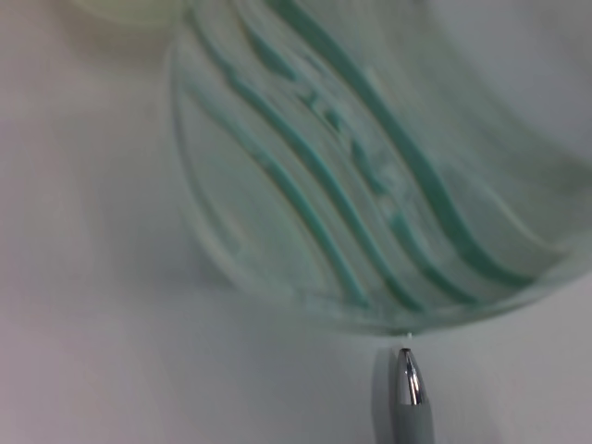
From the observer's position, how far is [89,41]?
0.581 ft

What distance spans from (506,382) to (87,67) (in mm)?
168

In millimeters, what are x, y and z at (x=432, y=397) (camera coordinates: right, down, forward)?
(46, 56, 185)

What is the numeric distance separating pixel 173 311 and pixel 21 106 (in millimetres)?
78

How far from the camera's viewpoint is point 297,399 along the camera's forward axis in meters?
0.180

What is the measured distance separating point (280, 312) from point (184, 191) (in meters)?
0.049

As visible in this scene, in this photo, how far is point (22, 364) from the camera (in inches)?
6.80

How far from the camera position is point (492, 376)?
0.187 m

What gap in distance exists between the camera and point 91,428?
0.571ft

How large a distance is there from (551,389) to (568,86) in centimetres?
10.5

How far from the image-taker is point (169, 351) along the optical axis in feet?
0.581

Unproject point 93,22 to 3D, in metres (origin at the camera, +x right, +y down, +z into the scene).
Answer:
(-0.061, -0.063, 0.177)

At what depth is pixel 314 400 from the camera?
18.1 centimetres

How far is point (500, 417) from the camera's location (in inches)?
7.37

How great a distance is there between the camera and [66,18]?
0.176 meters

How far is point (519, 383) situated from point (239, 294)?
0.097 metres

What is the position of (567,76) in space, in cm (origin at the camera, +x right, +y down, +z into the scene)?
(9.7, -5.2, 20.0)
